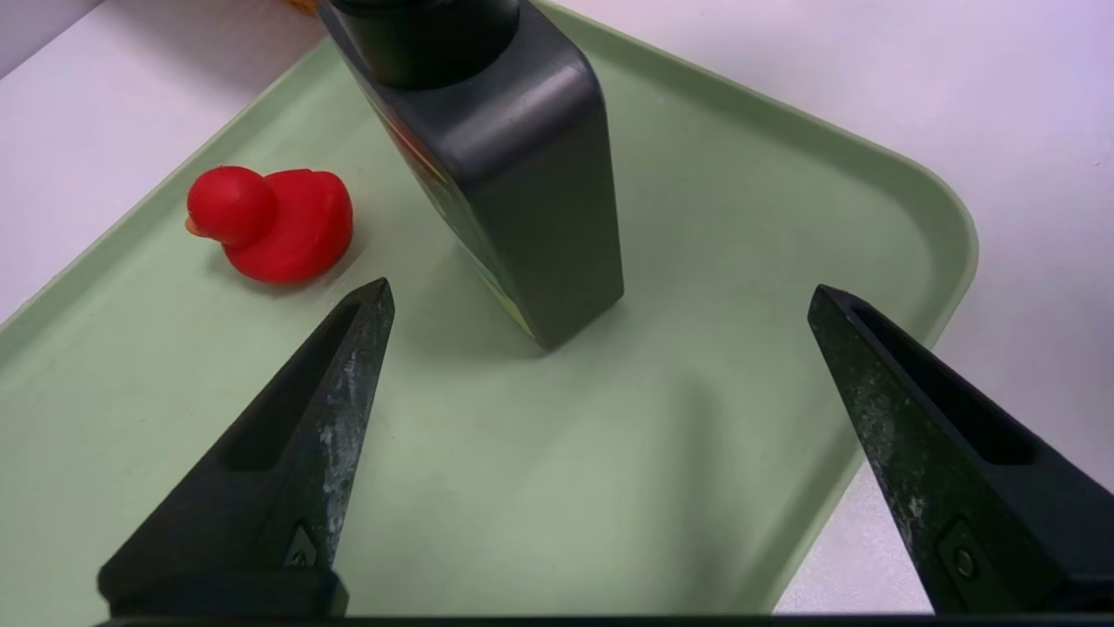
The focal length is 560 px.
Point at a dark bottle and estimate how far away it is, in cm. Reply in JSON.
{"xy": [477, 79], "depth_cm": 10.2}
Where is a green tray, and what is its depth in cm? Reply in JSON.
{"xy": [613, 475], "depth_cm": 16.9}
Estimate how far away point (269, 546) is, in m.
0.07
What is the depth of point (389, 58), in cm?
9.5
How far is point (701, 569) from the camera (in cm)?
15.6
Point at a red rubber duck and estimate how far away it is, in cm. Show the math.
Location: (276, 216)
Edge pixels: (266, 282), (271, 174)
Size in the image = sqrt((271 - 266)**2 + (282 - 174)**2) = 108 px
True size ~ 3.9 cm
Distance = focal length * true size / size in the image = 560 * 3.9 / 108 = 20.2 cm
